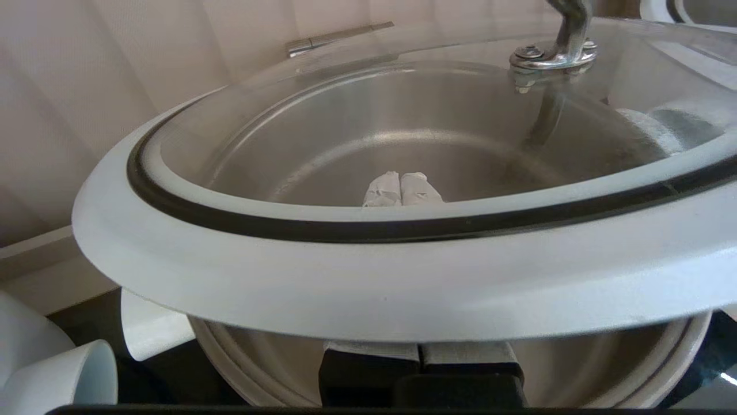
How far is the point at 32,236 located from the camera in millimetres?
382

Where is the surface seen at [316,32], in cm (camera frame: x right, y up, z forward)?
(-5.2, 17.7, 36.8)

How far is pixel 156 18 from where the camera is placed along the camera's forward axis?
30.5 cm

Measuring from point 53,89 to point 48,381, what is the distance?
0.777 ft

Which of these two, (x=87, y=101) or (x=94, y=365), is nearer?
(x=94, y=365)

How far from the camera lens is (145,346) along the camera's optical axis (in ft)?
0.78

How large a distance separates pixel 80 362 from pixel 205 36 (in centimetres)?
26.9

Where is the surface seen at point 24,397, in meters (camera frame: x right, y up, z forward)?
(-0.183, -0.099, 0.197)

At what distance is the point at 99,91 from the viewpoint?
1.059 ft

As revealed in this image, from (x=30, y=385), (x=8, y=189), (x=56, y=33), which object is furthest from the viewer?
(x=8, y=189)

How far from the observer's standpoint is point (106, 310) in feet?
1.08

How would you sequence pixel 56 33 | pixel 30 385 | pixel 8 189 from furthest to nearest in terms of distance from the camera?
pixel 8 189, pixel 56 33, pixel 30 385

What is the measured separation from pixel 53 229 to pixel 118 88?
0.18 m

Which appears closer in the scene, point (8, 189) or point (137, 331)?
point (137, 331)

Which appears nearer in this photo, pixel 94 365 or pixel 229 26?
pixel 94 365

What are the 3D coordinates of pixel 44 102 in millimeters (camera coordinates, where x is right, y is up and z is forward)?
(-274, 92, 311)

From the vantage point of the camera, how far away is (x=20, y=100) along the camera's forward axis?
0.30m

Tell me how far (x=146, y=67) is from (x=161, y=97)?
0.03 metres

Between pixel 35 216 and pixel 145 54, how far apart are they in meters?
0.21

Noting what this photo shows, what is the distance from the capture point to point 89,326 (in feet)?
1.03

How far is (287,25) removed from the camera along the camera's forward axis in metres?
0.35

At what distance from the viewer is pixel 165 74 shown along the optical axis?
13.22 inches

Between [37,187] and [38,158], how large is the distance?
0.107 ft
